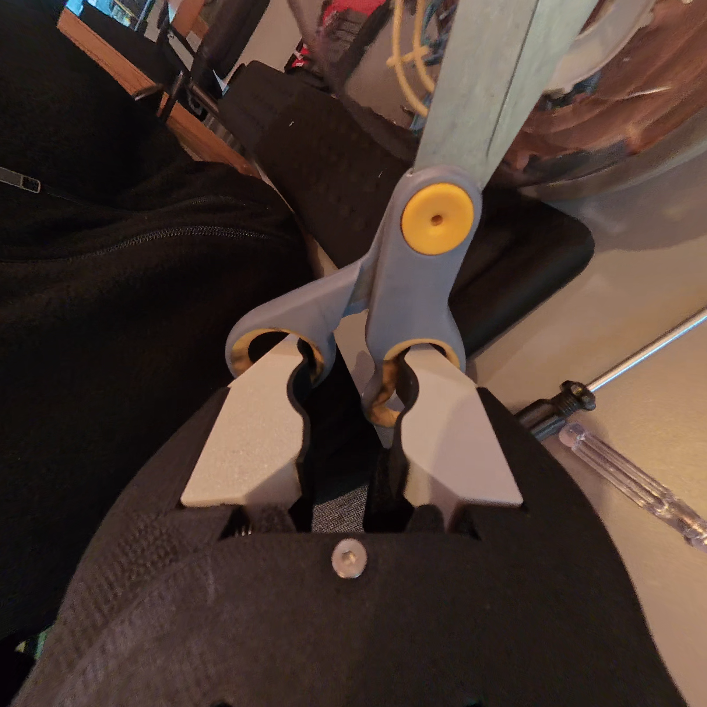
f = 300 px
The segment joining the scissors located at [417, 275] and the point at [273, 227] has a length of 17 centimeters.
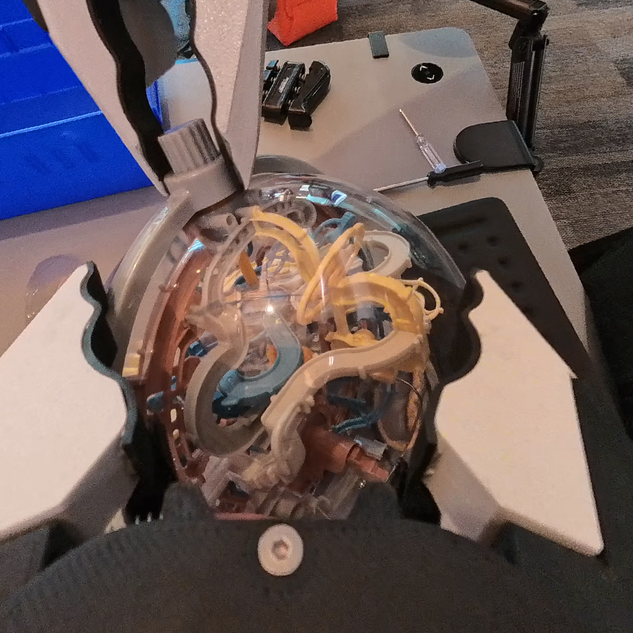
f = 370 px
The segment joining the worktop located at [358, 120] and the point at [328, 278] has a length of 33 centimeters.
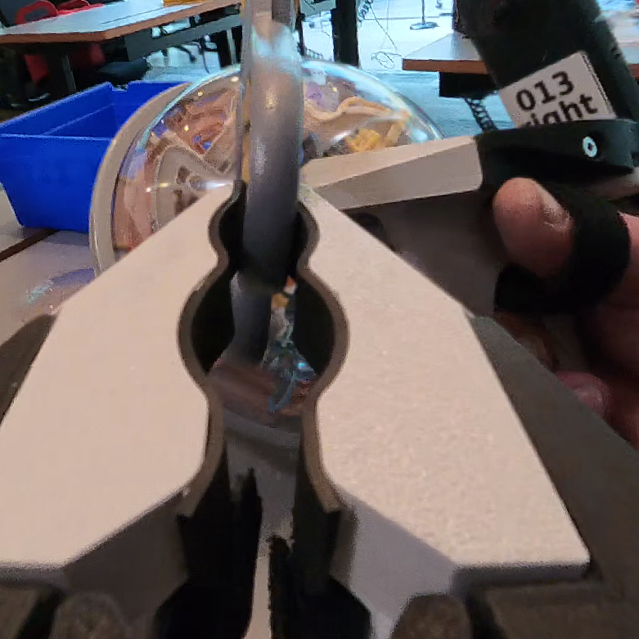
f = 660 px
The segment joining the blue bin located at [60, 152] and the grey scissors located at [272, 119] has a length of 52 centimeters.
